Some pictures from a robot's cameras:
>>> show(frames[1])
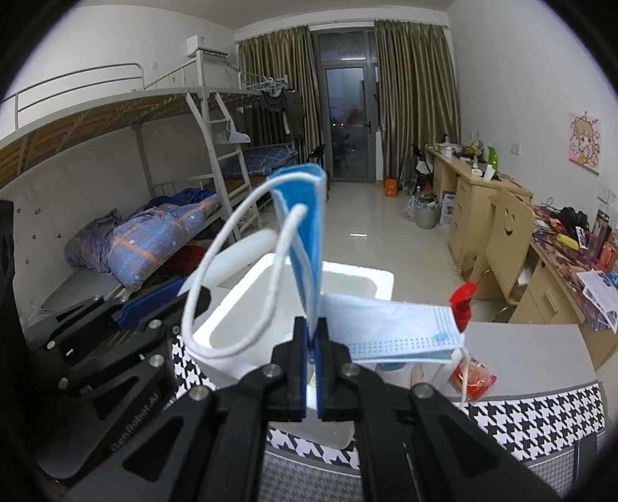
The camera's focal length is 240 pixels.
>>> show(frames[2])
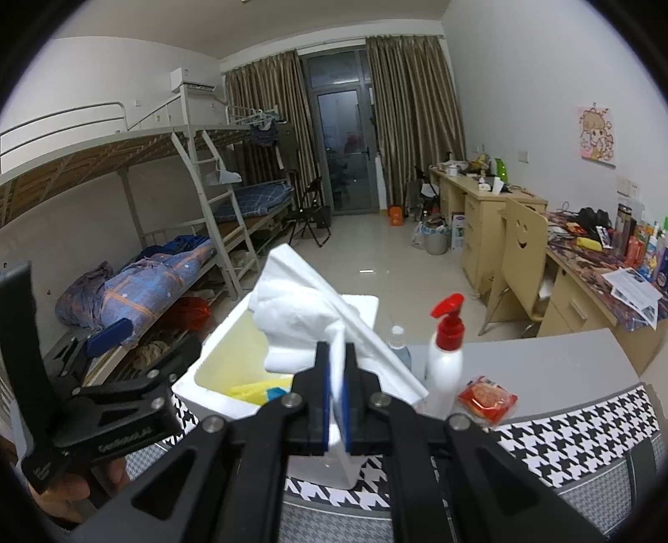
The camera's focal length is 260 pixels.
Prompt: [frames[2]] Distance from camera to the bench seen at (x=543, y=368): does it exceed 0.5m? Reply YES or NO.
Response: NO.

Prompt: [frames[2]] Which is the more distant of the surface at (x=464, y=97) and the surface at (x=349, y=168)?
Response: The surface at (x=349, y=168).

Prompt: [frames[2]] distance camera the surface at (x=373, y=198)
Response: About 3.71m.

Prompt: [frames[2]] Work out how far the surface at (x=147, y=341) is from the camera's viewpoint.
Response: About 1.41m.

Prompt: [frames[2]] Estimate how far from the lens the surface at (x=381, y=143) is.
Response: About 3.08m.

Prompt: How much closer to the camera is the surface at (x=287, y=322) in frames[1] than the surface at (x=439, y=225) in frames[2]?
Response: 1.91m.

